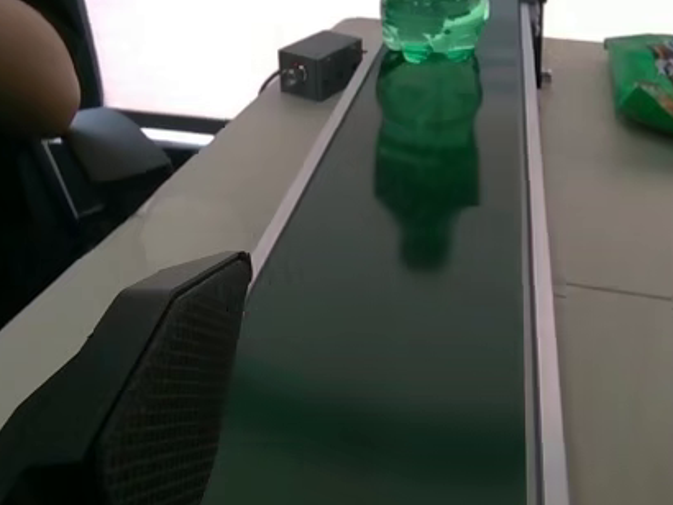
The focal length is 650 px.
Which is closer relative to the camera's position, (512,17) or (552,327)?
(552,327)

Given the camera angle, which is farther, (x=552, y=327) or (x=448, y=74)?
(x=448, y=74)

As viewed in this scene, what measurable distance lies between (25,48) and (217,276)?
18.83 inches

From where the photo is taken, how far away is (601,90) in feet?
1.56

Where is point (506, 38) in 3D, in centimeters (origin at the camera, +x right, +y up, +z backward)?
(11.2, 14.2, -41.0)

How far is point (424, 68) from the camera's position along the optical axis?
0.37 meters

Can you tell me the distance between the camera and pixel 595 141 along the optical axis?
0.41 meters

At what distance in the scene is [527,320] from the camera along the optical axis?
0.613 ft

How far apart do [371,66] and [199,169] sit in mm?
126

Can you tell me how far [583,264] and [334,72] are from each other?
0.842 ft

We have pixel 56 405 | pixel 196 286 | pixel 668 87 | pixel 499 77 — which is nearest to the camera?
pixel 56 405

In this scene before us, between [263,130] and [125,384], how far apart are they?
0.41 m

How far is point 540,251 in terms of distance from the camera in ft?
0.70

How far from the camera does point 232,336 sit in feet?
0.32

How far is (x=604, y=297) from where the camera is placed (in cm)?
29.4

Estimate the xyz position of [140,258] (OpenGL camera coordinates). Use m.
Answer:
(-0.099, -0.002, -0.343)

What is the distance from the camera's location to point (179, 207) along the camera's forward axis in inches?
14.92

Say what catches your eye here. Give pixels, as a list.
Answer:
- dark green conveyor belt [394,356]
